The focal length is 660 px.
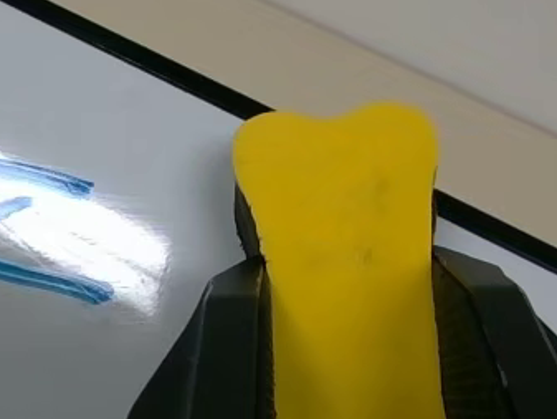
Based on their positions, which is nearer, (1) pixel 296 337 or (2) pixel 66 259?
(1) pixel 296 337

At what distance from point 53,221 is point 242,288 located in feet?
0.162

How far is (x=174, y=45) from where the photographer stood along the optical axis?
0.130 meters

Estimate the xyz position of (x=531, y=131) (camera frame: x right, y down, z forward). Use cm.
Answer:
(5.1, -1.6, 13.1)

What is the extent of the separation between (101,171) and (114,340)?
0.031m

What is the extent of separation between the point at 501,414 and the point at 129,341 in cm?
6.8

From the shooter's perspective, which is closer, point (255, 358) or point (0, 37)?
point (255, 358)

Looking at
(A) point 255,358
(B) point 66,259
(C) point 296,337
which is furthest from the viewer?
(B) point 66,259

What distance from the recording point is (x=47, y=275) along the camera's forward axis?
0.116m

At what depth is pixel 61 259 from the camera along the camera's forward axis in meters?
0.116

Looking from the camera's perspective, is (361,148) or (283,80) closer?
(361,148)

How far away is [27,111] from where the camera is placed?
123 mm

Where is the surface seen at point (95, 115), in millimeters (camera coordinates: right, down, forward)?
(-35, -18, 124)

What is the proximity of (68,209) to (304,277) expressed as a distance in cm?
5.0

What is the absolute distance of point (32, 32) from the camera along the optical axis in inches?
5.04

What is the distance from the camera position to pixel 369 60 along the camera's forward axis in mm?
134

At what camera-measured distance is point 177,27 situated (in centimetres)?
13.2

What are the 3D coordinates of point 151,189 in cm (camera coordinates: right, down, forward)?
(-2.3, -0.4, 12.1)

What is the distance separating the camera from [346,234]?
0.095 meters

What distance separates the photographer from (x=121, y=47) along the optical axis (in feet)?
0.421

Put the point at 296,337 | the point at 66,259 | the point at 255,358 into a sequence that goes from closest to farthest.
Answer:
1. the point at 255,358
2. the point at 296,337
3. the point at 66,259

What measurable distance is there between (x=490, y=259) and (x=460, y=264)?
0.030m

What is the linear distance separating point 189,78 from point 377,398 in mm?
71
